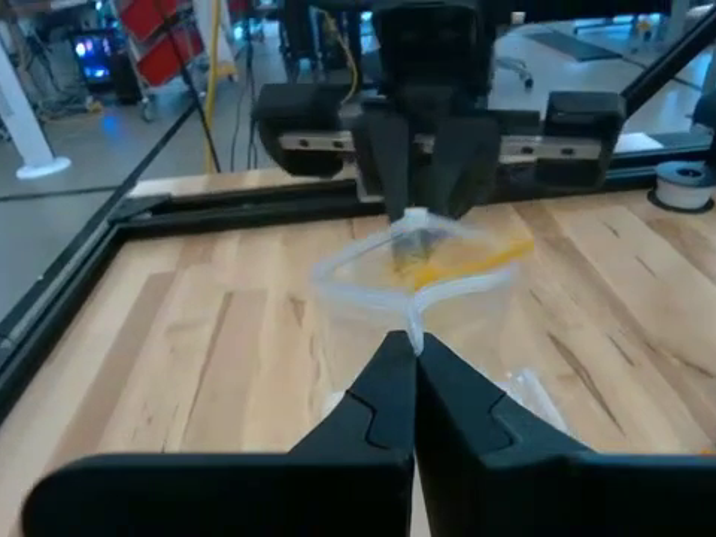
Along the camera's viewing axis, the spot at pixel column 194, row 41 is 3.48 m out.
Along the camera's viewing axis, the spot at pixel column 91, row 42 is 3.82 m out.
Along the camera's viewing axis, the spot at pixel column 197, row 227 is 0.58 m out.
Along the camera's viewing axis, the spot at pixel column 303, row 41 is 3.63 m out.
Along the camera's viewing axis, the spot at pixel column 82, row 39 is 3.82 m out.
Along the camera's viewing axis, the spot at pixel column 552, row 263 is 0.47 m out.
